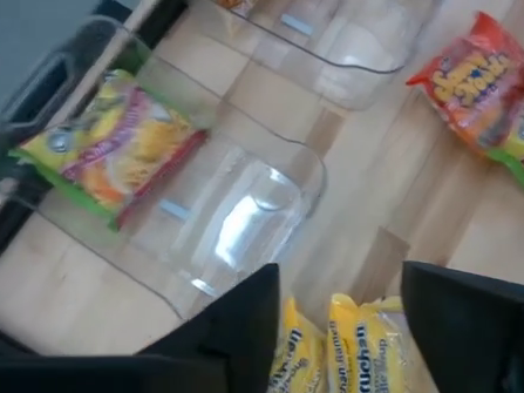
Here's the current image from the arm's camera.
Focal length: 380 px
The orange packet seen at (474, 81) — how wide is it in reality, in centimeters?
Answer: 11.8
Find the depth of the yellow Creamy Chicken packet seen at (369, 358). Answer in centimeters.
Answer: 32.2
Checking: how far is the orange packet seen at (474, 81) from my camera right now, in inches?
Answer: 15.9
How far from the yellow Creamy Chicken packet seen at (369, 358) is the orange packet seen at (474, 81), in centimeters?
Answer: 30.4
